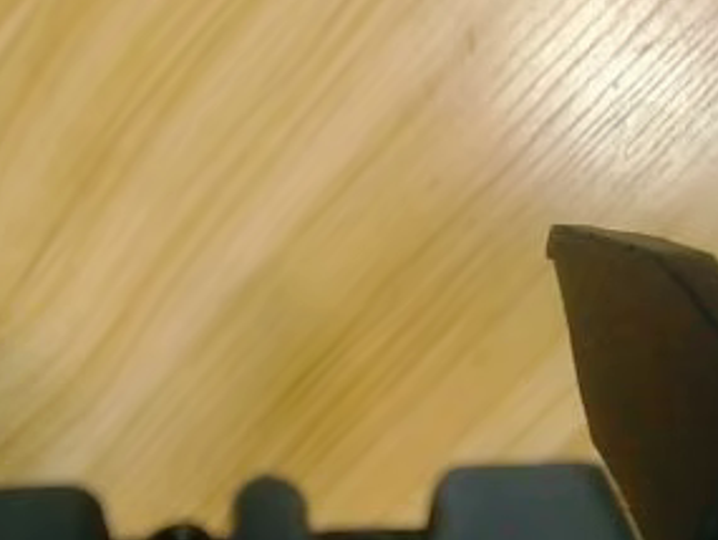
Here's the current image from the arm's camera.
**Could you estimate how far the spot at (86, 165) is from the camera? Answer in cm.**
19.7 centimeters

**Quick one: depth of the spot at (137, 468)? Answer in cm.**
20.5 centimeters

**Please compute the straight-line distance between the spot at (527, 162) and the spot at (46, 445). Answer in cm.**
15.4 centimeters

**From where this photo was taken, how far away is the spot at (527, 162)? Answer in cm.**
20.5 centimeters

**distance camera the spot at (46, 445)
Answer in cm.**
20.2 centimeters

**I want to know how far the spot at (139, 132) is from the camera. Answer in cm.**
19.7 centimeters

